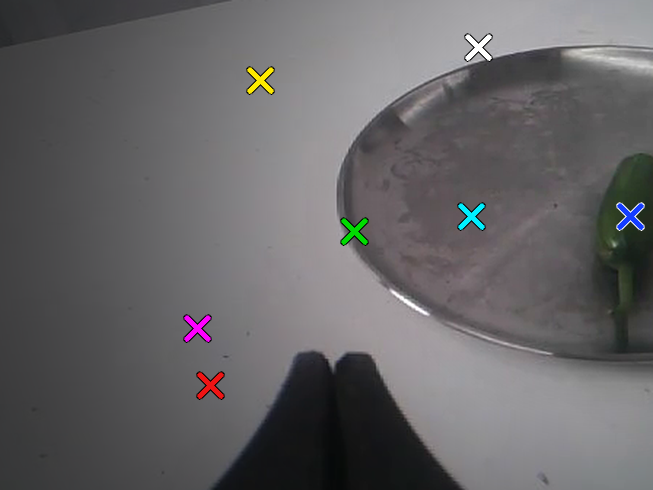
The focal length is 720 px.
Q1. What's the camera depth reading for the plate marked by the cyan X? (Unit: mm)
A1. 371 mm

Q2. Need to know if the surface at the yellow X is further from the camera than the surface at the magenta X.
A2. Yes

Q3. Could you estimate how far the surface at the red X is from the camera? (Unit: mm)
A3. 314 mm

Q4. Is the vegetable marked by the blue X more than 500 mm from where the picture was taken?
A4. No

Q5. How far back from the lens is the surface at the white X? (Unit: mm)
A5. 538 mm

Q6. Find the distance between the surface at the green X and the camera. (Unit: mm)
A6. 367 mm

